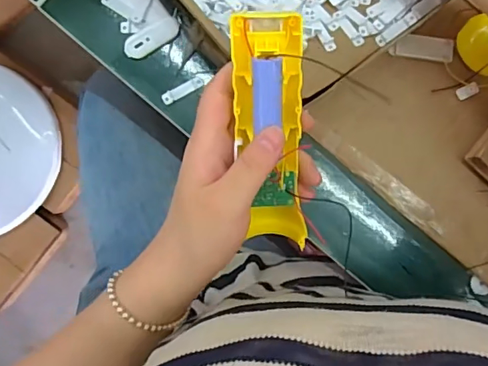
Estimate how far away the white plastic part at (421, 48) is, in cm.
43.7
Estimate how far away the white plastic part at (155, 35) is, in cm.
42.2
